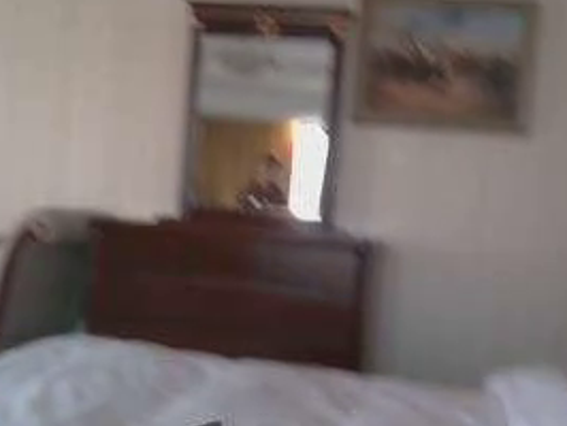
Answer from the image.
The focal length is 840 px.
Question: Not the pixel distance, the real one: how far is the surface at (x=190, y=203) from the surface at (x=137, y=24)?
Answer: 0.87 m

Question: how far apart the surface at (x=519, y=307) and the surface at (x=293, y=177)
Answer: 1.16 m

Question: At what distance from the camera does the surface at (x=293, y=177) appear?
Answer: 3.78 m

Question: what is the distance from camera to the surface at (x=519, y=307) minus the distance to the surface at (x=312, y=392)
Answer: 2.05 m

